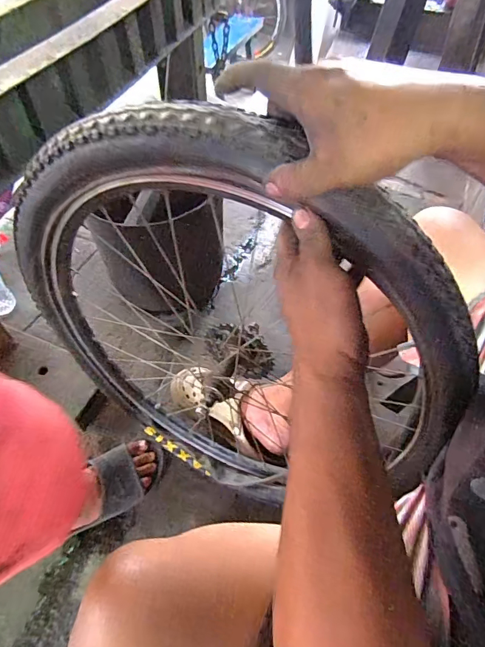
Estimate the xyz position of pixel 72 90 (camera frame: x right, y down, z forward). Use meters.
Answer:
(-0.311, -0.426, 0.765)

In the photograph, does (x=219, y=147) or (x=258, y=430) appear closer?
(x=219, y=147)

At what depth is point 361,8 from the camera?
1.951 meters

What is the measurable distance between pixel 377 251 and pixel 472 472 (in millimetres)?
198

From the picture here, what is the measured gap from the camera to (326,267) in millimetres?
309

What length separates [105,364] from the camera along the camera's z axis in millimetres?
727

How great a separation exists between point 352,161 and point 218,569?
0.984ft

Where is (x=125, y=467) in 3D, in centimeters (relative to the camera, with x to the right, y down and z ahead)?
(-21.8, 26.8, 78.9)

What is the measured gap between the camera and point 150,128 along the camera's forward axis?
34.2 centimetres

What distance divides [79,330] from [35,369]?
0.252 m

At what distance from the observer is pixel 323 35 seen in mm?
2098

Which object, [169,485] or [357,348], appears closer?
[357,348]

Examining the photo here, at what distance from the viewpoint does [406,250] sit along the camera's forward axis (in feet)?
1.071

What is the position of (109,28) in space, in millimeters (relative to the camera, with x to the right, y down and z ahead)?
(-251, -556, 786)

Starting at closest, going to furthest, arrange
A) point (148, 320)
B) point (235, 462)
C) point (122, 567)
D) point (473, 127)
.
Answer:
point (473, 127) < point (122, 567) < point (235, 462) < point (148, 320)

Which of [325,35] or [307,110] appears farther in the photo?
[325,35]

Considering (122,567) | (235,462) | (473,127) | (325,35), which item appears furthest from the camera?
(325,35)

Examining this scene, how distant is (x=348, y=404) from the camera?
0.975 feet

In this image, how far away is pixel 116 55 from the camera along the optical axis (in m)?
0.824

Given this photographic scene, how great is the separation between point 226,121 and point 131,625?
14.24 inches

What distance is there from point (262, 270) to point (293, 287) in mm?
819

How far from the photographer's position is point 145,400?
0.773 meters

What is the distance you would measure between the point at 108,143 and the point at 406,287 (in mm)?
283
